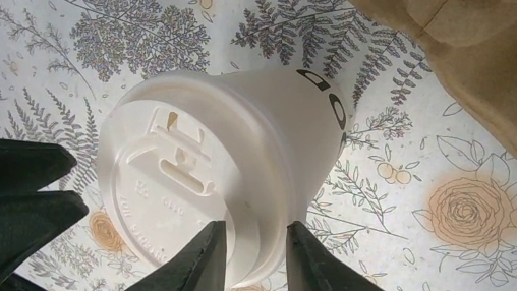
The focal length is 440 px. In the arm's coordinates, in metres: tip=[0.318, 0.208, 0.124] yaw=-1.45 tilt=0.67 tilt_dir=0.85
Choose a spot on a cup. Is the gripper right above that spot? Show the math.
Cup: at (219, 148)
Going straight down, the gripper lands at: (257, 222)
Offset right in the image ~ -0.011 m
Offset up in the image ~ 0.027 m
Image right, in the arm's axes = (cos(yaw), sin(yaw)) = (cos(-1.45), sin(-1.45)) = (0.121, -0.993)
Image up, in the arm's axes = (-sin(yaw), cos(yaw)) = (0.993, 0.121)
Move = offset right * image right + offset up * image up = -0.011 * (0.121, -0.993) + 0.027 * (0.993, 0.121) = (0.025, 0.014) m
Target = tip + move = (0.318, 0.208) + (0.025, 0.014) = (0.343, 0.222) m
Length of the move = sqrt(0.025**2 + 0.014**2) = 0.029 m
Lined up (within 0.02 m)? 0.029 >= 0.02, so no
